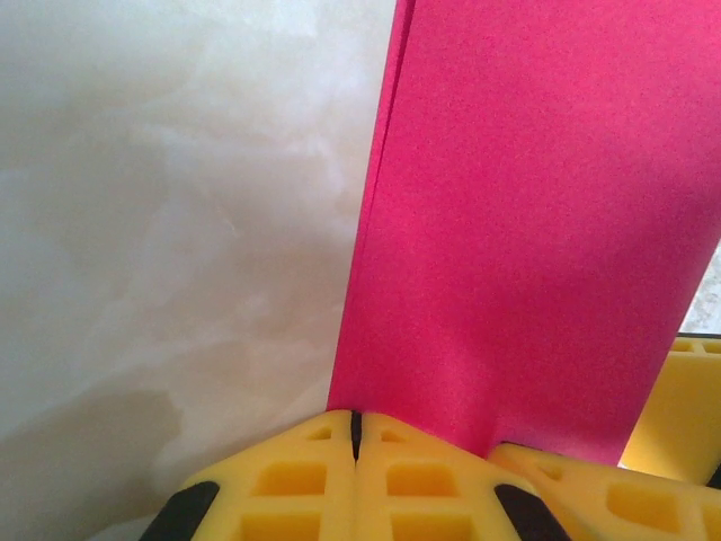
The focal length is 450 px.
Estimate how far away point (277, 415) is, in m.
0.081
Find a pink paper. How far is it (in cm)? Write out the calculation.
Pixel: (539, 230)
Edges: (366, 188), (712, 248)
Apparent size = sqrt((712 - 366)^2 + (248 - 188)^2) = 351 px
Physical size: about 6.7 cm
Distance = focal length * physical size / apparent size = 450 * 6.7 / 351 = 8.6 cm
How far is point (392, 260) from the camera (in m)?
0.084
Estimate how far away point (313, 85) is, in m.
0.065
